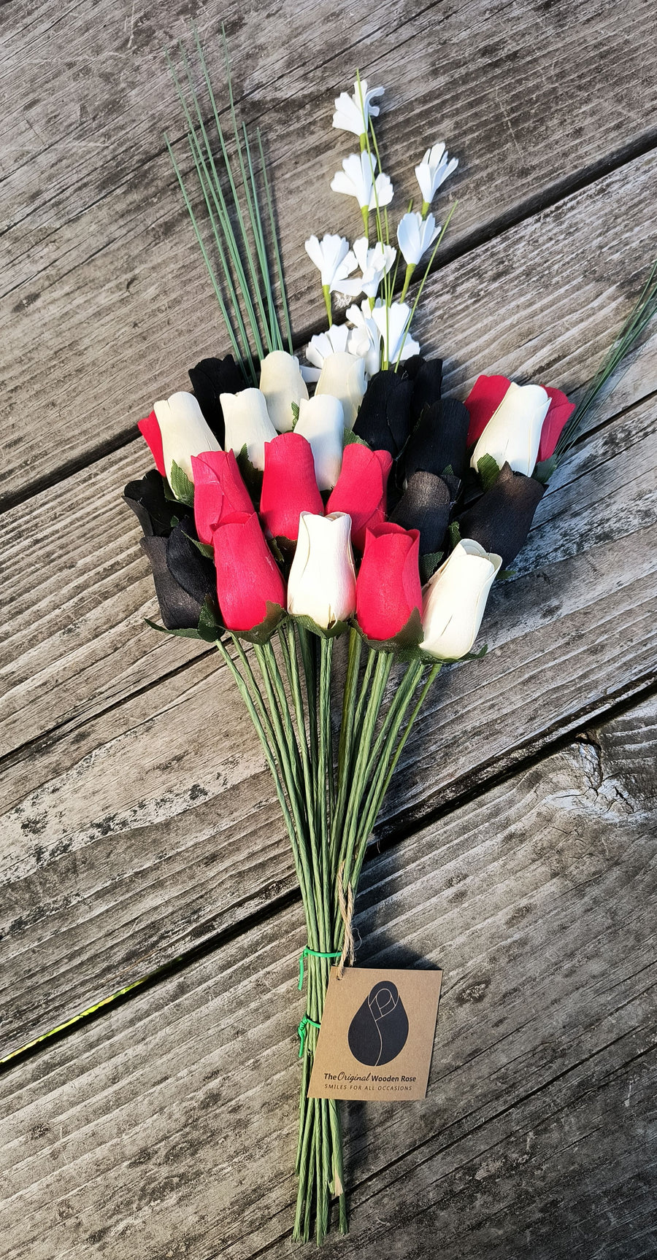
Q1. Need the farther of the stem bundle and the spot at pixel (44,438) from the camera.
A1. The spot at pixel (44,438)

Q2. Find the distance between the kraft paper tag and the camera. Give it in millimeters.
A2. 388 mm

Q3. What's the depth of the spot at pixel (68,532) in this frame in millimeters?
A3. 443 mm

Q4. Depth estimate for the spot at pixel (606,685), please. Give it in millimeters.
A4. 434 mm

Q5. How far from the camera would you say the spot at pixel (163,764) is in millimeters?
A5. 428 mm

